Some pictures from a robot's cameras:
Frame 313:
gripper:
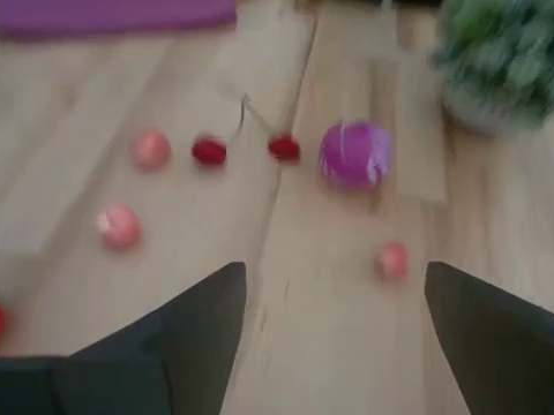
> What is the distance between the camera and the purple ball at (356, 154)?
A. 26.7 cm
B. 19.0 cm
A
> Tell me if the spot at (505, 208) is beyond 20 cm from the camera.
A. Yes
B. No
A
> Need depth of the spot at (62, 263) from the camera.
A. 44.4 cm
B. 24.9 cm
B
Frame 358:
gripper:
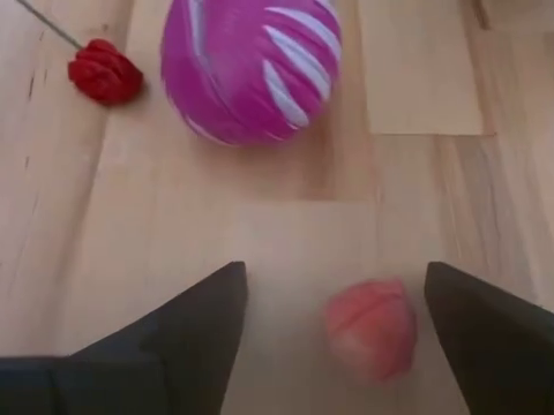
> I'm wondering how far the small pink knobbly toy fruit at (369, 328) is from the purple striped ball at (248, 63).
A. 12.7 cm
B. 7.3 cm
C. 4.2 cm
B
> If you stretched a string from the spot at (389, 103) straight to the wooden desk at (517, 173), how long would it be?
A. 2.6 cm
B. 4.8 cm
B
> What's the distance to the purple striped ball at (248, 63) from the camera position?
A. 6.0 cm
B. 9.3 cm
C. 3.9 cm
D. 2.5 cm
B
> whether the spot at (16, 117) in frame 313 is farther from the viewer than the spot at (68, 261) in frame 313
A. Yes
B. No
A
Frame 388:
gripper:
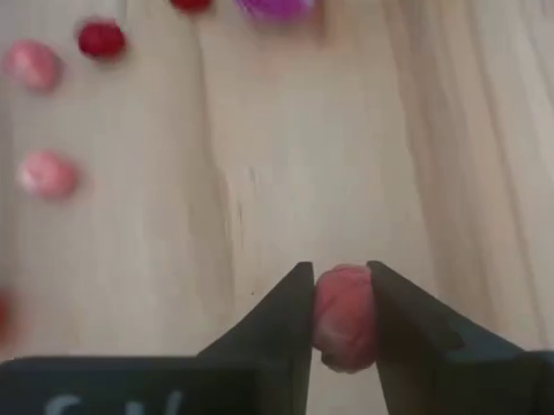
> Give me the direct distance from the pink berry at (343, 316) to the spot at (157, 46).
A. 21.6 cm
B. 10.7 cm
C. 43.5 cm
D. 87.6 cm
A
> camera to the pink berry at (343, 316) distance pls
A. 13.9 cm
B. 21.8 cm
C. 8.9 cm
C
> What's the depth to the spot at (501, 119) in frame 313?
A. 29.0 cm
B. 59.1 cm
A
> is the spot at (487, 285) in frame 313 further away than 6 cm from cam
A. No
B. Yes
B
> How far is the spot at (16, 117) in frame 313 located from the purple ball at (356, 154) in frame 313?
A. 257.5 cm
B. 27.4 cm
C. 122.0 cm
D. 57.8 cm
B
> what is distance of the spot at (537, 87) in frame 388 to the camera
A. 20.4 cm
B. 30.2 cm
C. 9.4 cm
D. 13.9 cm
A
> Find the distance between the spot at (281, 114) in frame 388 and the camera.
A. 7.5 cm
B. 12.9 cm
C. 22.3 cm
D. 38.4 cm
C
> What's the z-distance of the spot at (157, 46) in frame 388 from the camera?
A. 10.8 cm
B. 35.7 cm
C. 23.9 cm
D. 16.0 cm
C
